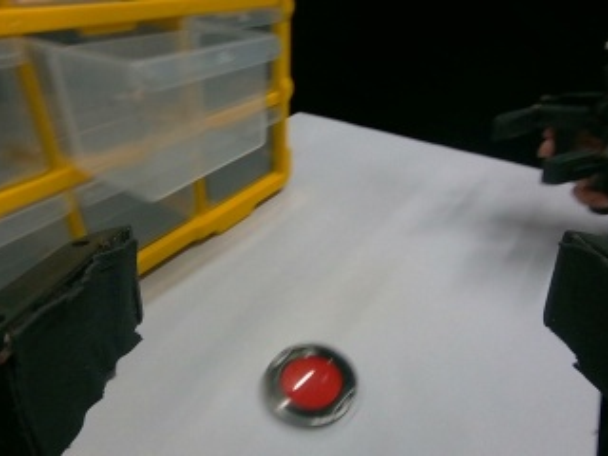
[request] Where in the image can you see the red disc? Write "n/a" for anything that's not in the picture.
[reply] <310, 382>
